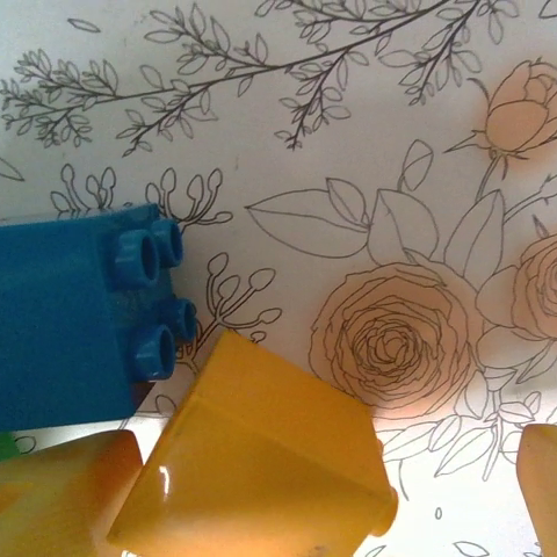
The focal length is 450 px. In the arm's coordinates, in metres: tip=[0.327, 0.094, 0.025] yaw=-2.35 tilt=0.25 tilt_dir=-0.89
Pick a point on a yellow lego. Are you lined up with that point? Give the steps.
Yellow lego: at (258, 463)
Spot straight below the gripper: (330, 450)
Gap right in the image: about -0.011 m
Gap up in the image: about 0.010 m, ignoring height (the point only appears below the landing spot because of the viewpoint)
Image right, in the arm's axes = (cos(yaw), sin(yaw)) = (cos(-2.35), sin(-2.35)) = (-0.703, -0.711)
Image up, in the arm's axes = (-sin(yaw), cos(yaw)) = (0.711, -0.703)
Move = gap right * image right + gap up * image up = -0.011 * (-0.703, -0.711) + 0.010 * (0.711, -0.703) = (0.015, 0.001) m
Goal = tip + move = (0.327, 0.094) + (0.015, 0.001) = (0.342, 0.095) m
Length of the move = sqrt(0.015^2 + 0.001^2) = 0.015 m
Lined up (within 0.02 m)? 0.015 < 0.02, so yes
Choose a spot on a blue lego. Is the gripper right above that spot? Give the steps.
Blue lego: at (55, 313)
Spot straight below the gripper: (330, 450)
Gap right in the image: about -0.039 m
Gap up in the image: about 0.036 m
Image right, in the arm's axes = (cos(yaw), sin(yaw)) = (cos(-2.35), sin(-2.35)) = (-0.703, -0.711)
Image up, in the arm's axes = (-sin(yaw), cos(yaw)) = (0.711, -0.703)
Move = gap right * image right + gap up * image up = -0.039 * (-0.703, -0.711) + 0.036 * (0.711, -0.703) = (0.053, 0.002) m
Goal = tip + move = (0.327, 0.094) + (0.053, 0.002) = (0.380, 0.096) m
Length of the move = sqrt(0.053^2 + 0.002^2) = 0.053 m
Lined up (within 0.02 m)? 0.053 >= 0.02, so no
